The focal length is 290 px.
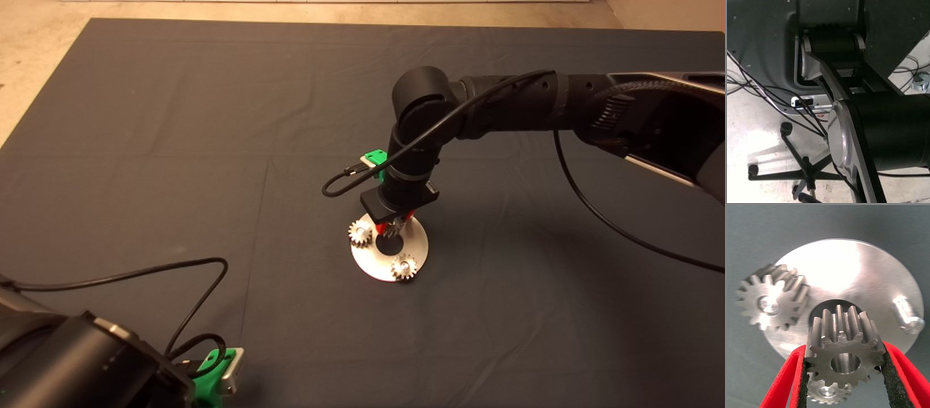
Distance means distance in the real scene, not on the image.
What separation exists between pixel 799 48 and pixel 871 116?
1.403 feet

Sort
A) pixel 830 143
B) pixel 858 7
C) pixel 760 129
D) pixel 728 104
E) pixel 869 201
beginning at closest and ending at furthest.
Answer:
pixel 869 201 < pixel 830 143 < pixel 858 7 < pixel 728 104 < pixel 760 129

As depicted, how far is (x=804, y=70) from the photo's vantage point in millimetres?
800

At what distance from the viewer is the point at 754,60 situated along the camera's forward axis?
0.82m

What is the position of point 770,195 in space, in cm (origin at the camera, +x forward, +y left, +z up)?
(184.4, 37.8, -61.9)

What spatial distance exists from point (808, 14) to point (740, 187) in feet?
4.25

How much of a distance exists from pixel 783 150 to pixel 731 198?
54.0cm

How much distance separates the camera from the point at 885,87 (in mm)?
601

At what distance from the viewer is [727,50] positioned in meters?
0.78

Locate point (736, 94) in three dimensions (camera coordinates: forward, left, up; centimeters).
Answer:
(126.1, 40.9, 3.2)

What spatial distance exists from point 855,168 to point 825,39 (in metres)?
0.46

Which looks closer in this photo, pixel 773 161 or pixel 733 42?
pixel 733 42

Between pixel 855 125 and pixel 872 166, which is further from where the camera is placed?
pixel 855 125

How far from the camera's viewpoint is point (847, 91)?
0.55 metres

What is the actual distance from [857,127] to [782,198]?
5.377 feet

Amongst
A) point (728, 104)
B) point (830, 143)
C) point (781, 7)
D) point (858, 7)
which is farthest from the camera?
point (728, 104)

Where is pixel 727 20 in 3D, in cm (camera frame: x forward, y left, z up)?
(73.7, 26.0, 20.9)

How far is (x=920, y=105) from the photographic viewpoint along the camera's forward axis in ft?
1.56

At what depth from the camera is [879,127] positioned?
0.44 meters

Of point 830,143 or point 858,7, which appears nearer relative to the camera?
point 830,143

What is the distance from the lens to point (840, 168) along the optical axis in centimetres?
48.2

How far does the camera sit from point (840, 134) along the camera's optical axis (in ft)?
1.50

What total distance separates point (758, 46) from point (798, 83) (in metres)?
0.16
